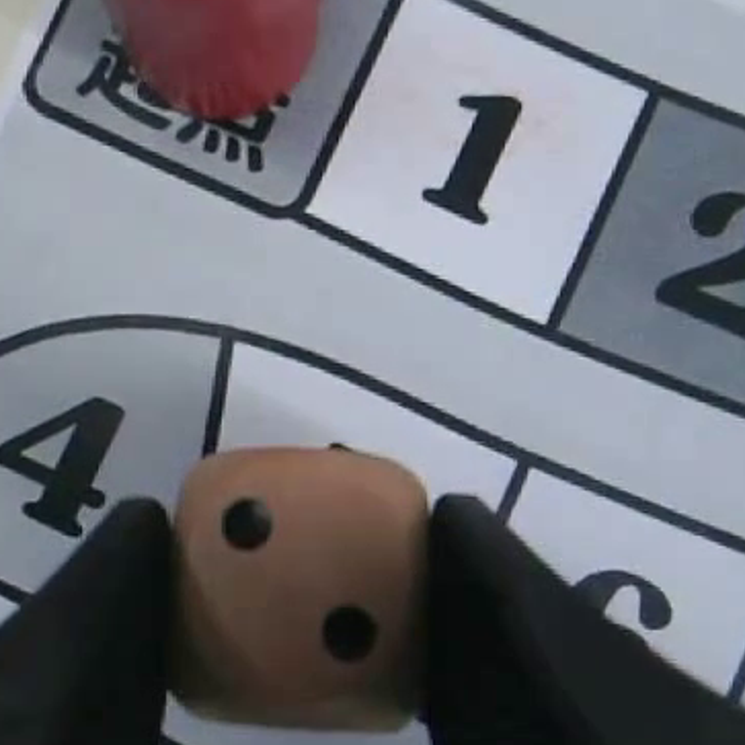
(1) Is the board at x=565, y=245 closer to the image's right edge than to its left edge?
Solution: yes
(2) Starting from the centre of the picture, which direction leads toward the board at x=565, y=245, right or left?
Solution: right
